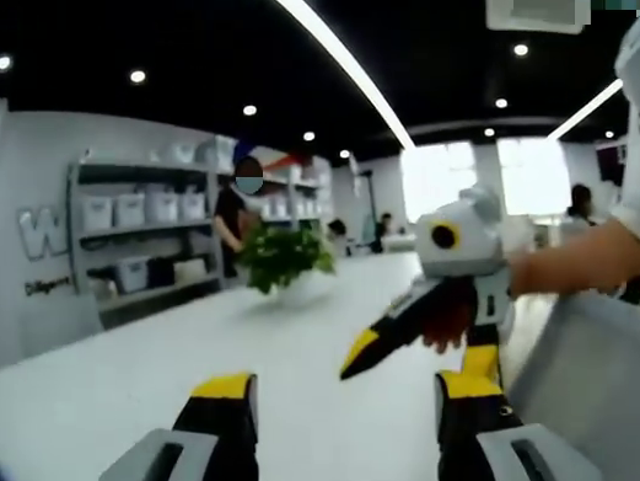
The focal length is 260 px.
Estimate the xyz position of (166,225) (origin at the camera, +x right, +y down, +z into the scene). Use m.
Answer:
(-1.332, -0.141, 1.994)

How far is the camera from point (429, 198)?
4818mm

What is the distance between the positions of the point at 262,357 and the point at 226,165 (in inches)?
106.28

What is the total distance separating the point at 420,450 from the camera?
217 mm

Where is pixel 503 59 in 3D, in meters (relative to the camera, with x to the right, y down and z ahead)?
(2.038, -2.151, 1.925)

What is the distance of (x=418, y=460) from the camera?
0.202 meters

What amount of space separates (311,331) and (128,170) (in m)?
2.176

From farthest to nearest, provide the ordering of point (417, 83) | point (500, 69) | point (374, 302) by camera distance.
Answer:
point (417, 83) → point (500, 69) → point (374, 302)

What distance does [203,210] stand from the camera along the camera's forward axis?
2.386 metres

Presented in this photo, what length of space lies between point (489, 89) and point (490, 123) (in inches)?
49.18

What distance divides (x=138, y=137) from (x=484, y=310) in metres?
3.153

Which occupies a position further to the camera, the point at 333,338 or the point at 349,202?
the point at 349,202

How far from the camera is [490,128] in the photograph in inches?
155.07

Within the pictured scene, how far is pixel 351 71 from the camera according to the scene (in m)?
2.416

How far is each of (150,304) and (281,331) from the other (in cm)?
225.0

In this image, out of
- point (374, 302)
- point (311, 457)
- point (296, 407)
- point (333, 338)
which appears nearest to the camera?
point (311, 457)

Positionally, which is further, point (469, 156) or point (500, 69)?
point (469, 156)

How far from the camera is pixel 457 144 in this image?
451.7 cm

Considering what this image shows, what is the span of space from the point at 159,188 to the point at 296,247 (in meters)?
2.311

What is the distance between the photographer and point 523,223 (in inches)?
144.80

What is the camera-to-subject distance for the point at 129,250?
212.1 cm

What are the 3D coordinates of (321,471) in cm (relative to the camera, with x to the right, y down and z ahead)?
(-0.5, 26.1, 21.2)
